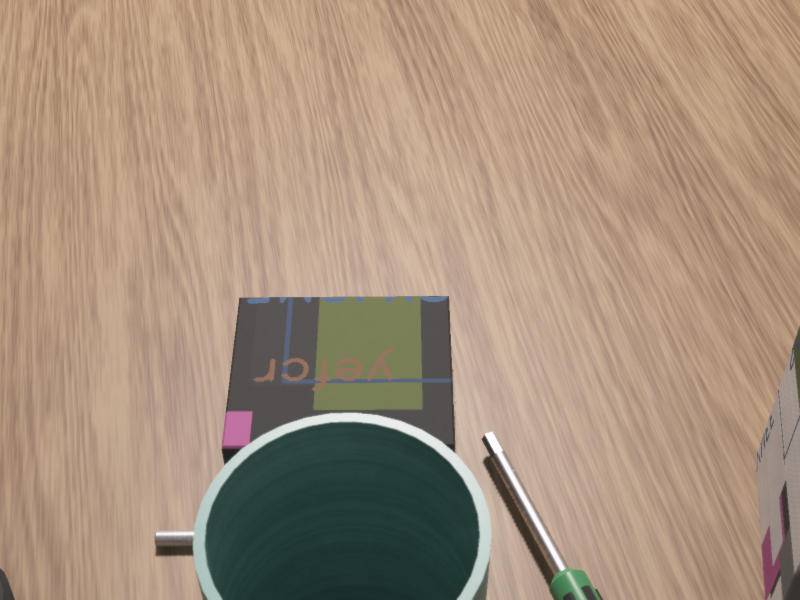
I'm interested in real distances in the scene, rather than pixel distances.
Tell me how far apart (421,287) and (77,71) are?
23.8 centimetres

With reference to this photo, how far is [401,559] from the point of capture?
395mm

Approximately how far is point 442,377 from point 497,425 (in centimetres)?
3.5

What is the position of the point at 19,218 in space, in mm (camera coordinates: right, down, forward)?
(-174, -37, 568)

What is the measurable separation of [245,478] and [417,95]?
0.327m

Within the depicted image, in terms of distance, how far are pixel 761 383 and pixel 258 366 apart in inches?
7.88

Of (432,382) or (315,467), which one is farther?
(432,382)

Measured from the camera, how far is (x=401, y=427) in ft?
1.139

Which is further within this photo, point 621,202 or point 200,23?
point 200,23

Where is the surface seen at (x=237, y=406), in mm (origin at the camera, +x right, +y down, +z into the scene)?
(-60, 39, 456)

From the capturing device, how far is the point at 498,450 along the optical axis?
463mm

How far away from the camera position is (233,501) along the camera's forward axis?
0.345 meters

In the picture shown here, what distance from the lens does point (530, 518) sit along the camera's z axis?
17.40 inches

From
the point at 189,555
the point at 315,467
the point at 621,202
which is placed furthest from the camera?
the point at 621,202

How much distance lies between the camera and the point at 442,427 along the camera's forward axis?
44.9 centimetres

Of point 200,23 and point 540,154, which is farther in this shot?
point 200,23

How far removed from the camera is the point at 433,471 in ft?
1.149

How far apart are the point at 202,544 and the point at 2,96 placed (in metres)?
0.384

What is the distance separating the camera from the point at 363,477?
368 millimetres

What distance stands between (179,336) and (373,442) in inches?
7.27

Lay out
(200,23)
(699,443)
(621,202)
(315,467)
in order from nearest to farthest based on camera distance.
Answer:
1. (315,467)
2. (699,443)
3. (621,202)
4. (200,23)

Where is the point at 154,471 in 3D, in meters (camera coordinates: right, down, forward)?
(-0.093, 0.065, 0.470)

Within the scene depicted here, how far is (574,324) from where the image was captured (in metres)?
0.520
